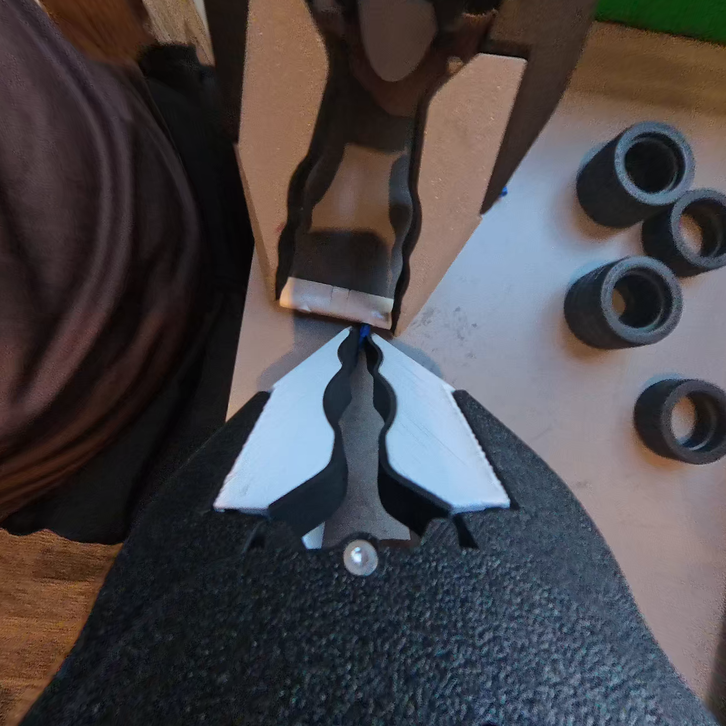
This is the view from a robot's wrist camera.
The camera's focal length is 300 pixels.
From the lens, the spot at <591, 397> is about 16.3 cm away.
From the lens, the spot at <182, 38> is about 60.9 cm away.
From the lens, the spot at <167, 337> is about 21.6 cm away.
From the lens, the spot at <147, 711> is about 3.7 cm away.
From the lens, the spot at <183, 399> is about 24.5 cm away.
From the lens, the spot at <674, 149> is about 14.9 cm away.
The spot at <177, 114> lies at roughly 23.8 cm from the camera.
